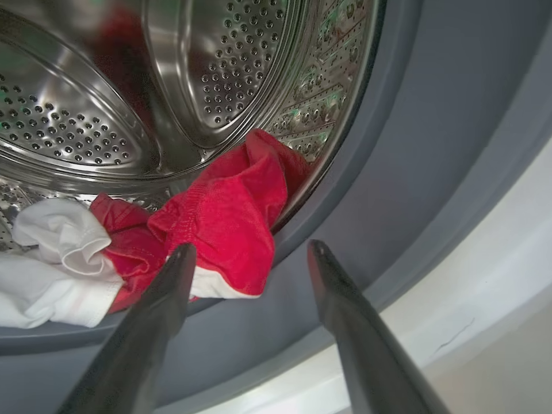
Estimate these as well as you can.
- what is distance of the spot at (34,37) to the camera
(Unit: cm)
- Its depth is about 29.5 cm.
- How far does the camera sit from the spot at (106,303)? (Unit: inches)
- Approximately 6.7 in.
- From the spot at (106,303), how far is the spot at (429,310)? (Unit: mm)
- approx 198 mm
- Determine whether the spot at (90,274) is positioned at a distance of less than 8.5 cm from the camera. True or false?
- false
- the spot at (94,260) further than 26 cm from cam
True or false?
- false
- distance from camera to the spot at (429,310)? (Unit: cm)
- Its depth is about 16.1 cm.
